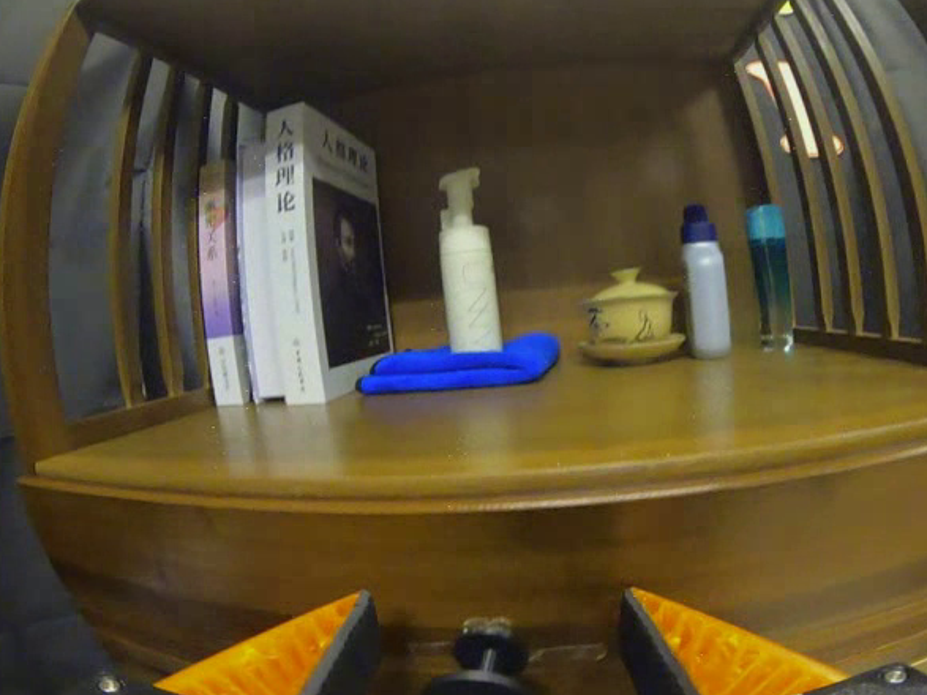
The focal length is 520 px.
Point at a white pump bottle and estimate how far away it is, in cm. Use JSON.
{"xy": [468, 267], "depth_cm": 39.9}
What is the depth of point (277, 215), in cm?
33.7
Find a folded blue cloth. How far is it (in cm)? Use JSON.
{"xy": [461, 365], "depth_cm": 35.9}
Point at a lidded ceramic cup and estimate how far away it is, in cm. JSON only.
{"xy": [632, 318], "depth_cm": 37.3}
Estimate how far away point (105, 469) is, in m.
0.20
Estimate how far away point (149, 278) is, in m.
0.32
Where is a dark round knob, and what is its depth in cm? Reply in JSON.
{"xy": [482, 691], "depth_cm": 12.6}
